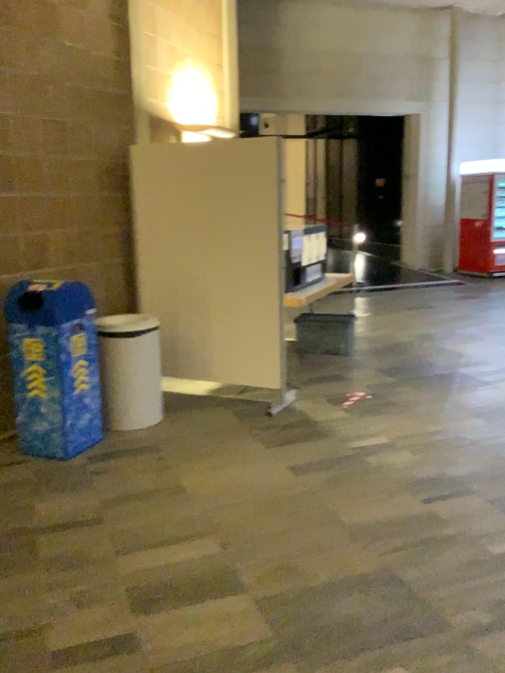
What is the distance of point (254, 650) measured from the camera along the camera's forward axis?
7.57 ft

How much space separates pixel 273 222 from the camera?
4684 mm

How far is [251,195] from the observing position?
465 centimetres

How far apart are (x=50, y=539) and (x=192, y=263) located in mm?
2378

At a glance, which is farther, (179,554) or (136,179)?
(136,179)

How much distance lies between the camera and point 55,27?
14.3 feet

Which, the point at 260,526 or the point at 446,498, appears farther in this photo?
the point at 446,498

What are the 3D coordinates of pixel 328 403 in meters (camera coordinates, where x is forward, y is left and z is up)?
(4.95, -0.57, -0.49)

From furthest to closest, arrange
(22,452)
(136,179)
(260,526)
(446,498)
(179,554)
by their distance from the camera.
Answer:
(136,179) → (22,452) → (446,498) → (260,526) → (179,554)

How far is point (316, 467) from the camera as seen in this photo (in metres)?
3.82

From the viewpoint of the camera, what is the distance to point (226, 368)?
4909 mm

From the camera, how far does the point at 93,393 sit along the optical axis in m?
4.15

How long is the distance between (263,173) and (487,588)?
3.02 metres

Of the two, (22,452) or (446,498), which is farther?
(22,452)

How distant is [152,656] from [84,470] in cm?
173

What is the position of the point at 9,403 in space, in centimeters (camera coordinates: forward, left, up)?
(408, 148, -40)

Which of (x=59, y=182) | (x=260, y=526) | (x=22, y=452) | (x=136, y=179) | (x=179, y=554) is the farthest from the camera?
(x=136, y=179)

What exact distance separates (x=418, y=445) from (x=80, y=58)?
3468 mm

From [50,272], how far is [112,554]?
2266 mm

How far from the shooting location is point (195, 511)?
3336mm

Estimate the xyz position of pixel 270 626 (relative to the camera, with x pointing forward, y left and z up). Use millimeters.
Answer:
(2438, -64, -1050)

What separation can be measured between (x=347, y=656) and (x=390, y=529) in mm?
911

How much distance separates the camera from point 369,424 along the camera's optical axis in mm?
4495
